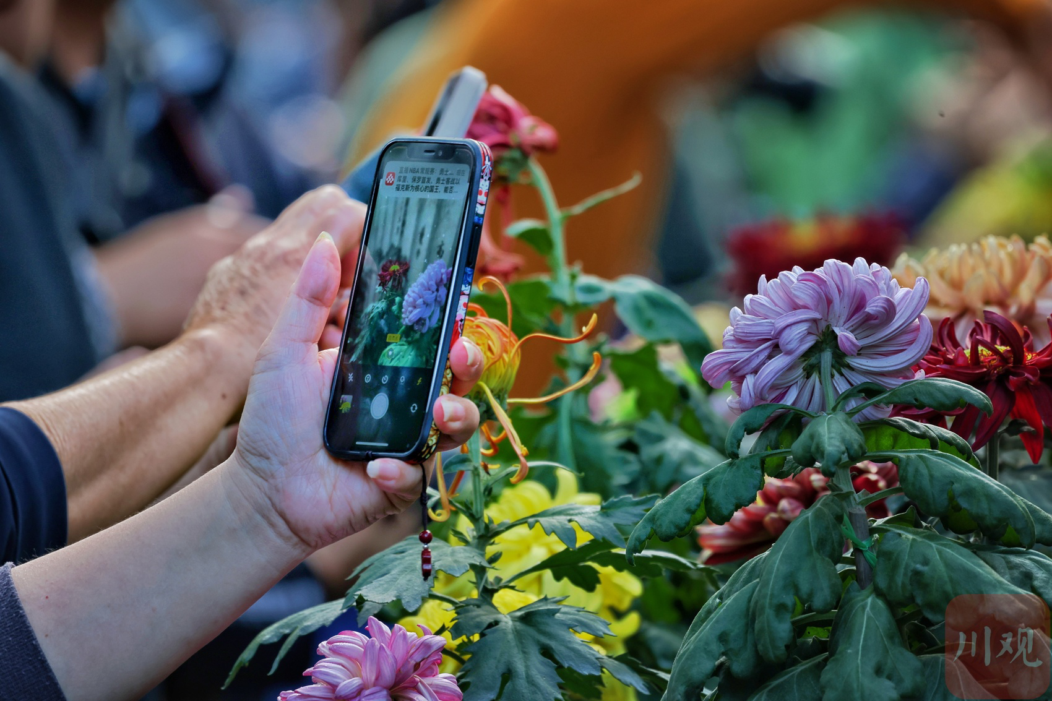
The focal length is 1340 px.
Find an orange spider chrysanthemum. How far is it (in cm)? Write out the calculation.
Location: (503, 381)
Endpoints: (448, 516), (507, 291)
Size in the image = √((507 - 448)² + (516 - 291)²) = 233 px
Physical size ≈ 10.6 cm
Distance = focal length × physical size / size in the image = 1340 × 10.6 / 233 = 61.0 cm
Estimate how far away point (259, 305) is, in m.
0.84
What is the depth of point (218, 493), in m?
0.60
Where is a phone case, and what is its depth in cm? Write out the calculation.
Location: (452, 313)
Endpoints: (402, 459), (478, 143)
Size in the image = √((478 - 402)² + (459 - 143)²) = 325 px
Physical size ≈ 14.1 cm
Distance = focal length × physical size / size in the image = 1340 × 14.1 / 325 = 58.1 cm
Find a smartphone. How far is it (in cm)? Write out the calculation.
Location: (409, 298)
Endpoints: (368, 459), (444, 140)
Size in the image = √((444 - 368)² + (459 - 140)²) = 328 px
Physical size ≈ 14.5 cm
Distance = focal length × physical size / size in the image = 1340 × 14.5 / 328 = 59.2 cm
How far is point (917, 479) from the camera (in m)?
0.51
